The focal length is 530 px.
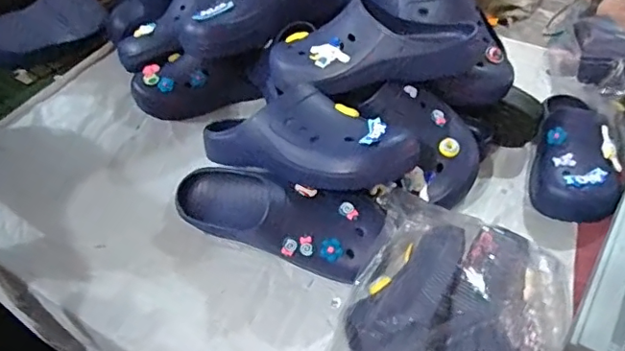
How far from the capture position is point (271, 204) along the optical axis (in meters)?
0.596

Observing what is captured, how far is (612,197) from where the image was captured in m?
0.739

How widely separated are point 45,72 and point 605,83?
986mm

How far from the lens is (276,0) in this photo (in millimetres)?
857

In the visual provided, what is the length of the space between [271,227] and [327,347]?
0.144 m

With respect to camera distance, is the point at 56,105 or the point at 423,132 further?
the point at 56,105

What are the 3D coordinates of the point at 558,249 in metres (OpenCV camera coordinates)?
(0.317, 0.098, 0.705)

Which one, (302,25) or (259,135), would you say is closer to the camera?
(259,135)

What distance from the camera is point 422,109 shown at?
0.734 metres

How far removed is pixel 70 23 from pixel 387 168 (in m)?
0.747

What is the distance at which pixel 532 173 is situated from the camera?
79.8 centimetres

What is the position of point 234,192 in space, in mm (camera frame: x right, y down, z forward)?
(-104, 23, 701)

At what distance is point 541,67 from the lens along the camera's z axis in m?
1.108

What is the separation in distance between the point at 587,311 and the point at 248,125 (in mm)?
431

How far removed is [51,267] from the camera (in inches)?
24.94

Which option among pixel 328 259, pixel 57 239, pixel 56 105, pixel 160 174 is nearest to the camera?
pixel 328 259

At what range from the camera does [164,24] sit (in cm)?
95.0

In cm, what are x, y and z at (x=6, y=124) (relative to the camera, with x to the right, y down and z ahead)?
(-50.7, -8.5, 86.6)

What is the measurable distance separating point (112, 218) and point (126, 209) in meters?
0.025

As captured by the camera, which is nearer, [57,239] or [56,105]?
[57,239]

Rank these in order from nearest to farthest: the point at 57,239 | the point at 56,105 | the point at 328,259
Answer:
the point at 328,259 → the point at 57,239 → the point at 56,105

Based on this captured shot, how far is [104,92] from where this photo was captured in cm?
93.6

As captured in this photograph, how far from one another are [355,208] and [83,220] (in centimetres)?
36.9
